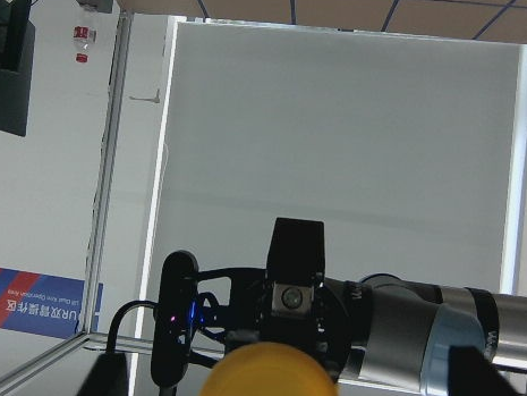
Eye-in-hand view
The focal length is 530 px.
**How much approach distance remains between the fingertips and the yellow cap at (268, 393)?**
approx. 0.012 m

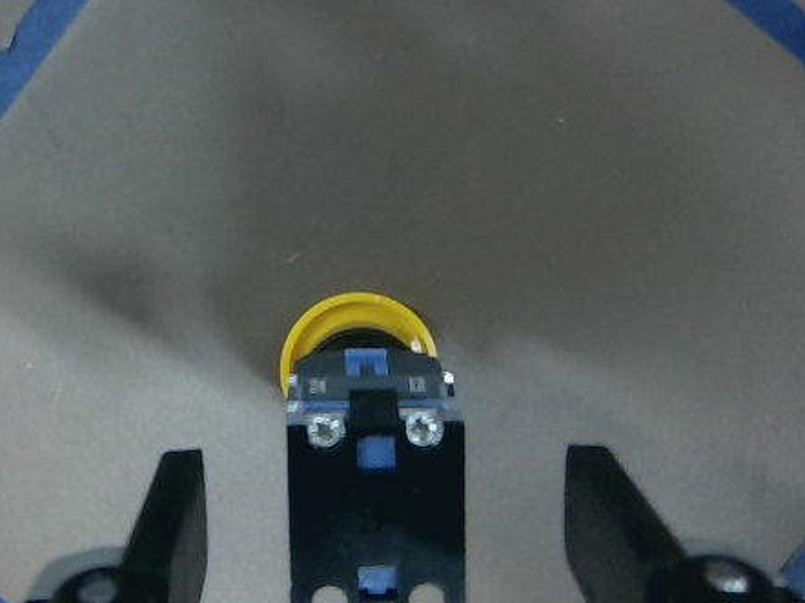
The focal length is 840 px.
**How much approach distance remains between the fingertips and the yellow cap?**
approx. 0.051 m

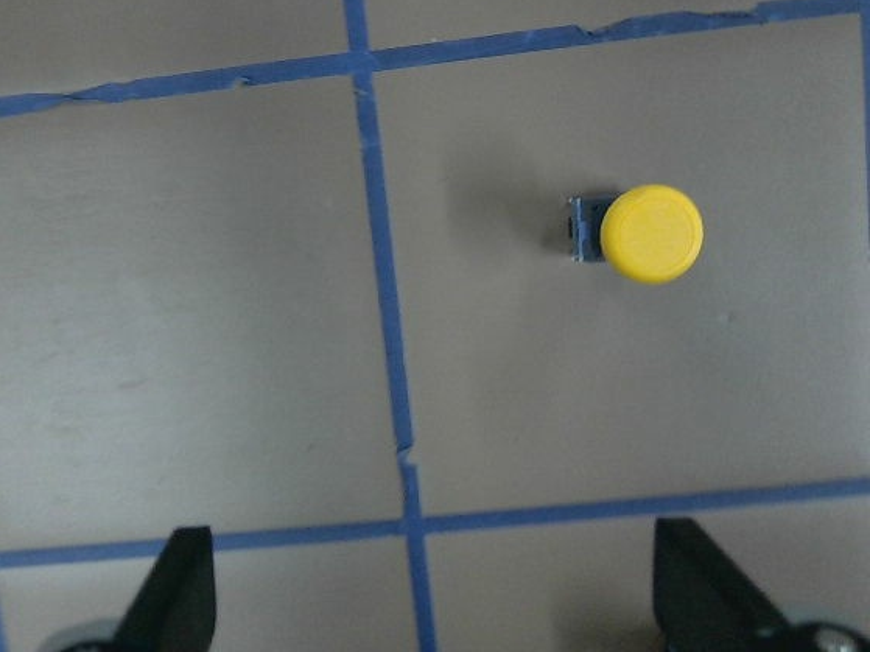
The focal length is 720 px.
**How much approach distance remains between the fingertips and the yellow cap?**
approx. 0.130 m

